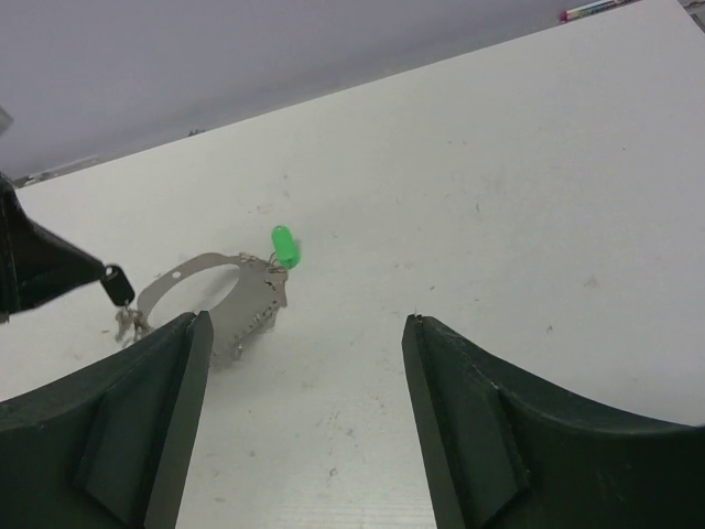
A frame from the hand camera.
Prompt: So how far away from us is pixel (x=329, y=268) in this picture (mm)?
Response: 508 millimetres

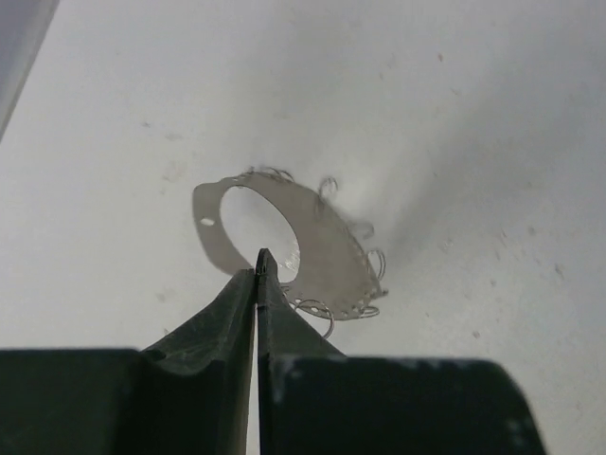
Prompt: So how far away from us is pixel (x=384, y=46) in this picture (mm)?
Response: 338 millimetres

